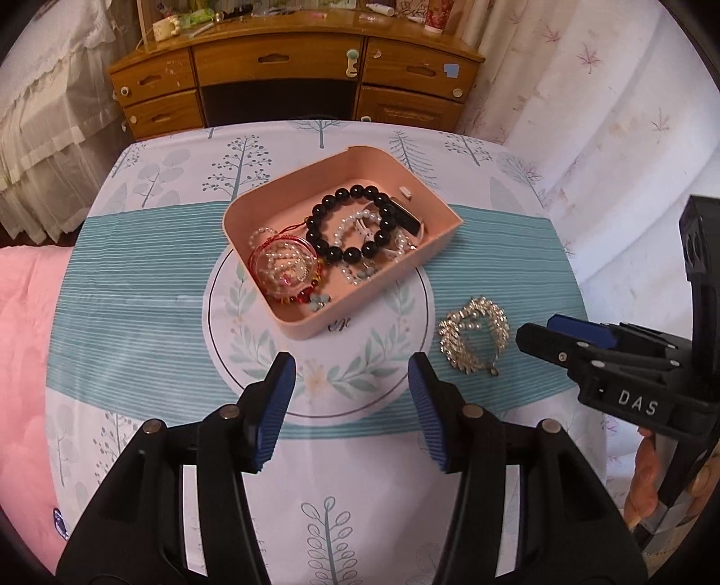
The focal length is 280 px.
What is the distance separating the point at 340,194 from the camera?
10.55 inches

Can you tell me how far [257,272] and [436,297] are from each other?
161 millimetres

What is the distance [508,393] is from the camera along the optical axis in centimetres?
21.2

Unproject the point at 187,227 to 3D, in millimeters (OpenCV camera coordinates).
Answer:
(-175, -58, 251)

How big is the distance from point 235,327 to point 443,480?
214 mm

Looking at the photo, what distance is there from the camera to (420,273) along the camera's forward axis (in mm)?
256

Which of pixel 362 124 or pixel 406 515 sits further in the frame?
pixel 362 124

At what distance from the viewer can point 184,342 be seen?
0.661 feet

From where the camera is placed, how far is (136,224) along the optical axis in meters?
0.246

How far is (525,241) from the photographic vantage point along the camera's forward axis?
0.974ft

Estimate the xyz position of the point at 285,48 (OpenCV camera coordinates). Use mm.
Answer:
(-181, -631, 530)

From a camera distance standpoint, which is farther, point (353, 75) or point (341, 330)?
point (353, 75)

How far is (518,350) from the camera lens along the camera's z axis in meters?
0.231

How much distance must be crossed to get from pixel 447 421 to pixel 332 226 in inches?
8.68

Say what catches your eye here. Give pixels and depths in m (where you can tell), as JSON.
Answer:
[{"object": "teal band", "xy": [135, 279]}, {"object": "red-cord pearl bracelet", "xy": [281, 268]}, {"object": "wooden dresser", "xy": [288, 77], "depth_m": 0.617}, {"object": "gold leaf-shaped jewel", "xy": [473, 335], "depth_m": 0.233}, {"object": "pink tray", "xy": [423, 259]}, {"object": "round leaf emblem", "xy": [252, 342], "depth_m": 0.210}]

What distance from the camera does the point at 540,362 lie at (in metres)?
0.228

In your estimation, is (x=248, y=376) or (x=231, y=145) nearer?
(x=248, y=376)

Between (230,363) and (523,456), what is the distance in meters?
0.206
